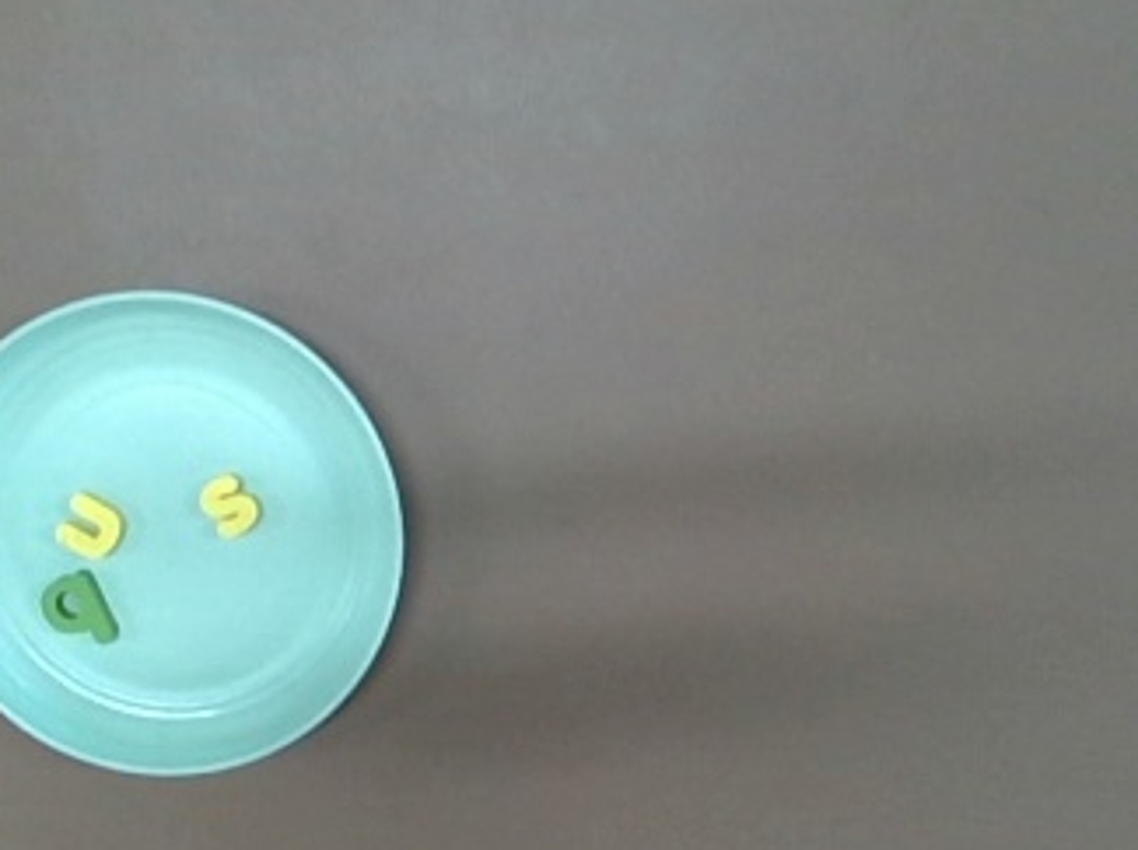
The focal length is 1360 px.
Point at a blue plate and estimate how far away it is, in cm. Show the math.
Location: (162, 543)
Edges: (159, 295), (159, 774)
Size in the image = 774 - 295 = 479 px
Real size ≈ 19.8 cm
Distance = focal length * real size / size in the image = 1360 * 19.8 / 479 = 56.2 cm
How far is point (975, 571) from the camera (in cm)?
54.6
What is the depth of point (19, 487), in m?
0.56
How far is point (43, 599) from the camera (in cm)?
56.9
